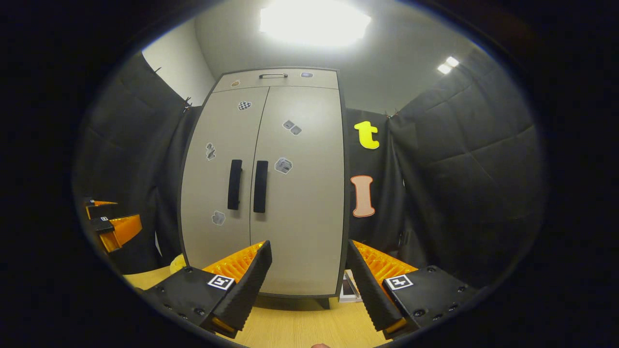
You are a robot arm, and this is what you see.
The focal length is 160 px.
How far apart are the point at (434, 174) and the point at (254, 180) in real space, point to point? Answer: 36.3 inches or so.
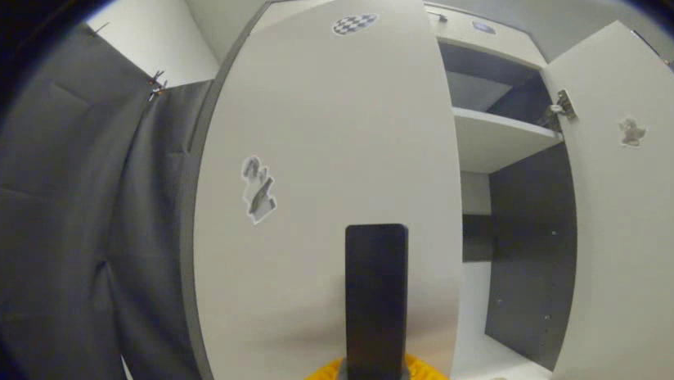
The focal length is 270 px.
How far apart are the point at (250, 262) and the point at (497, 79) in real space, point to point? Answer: 20.1 inches or so.
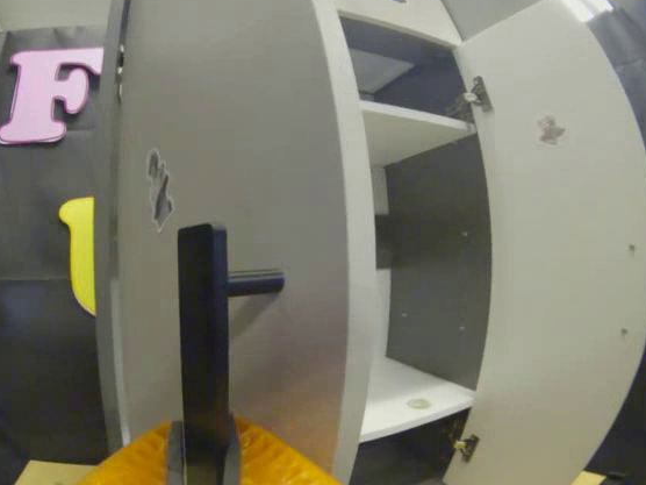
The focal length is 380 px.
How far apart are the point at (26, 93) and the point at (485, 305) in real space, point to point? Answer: 41.6 inches or so.
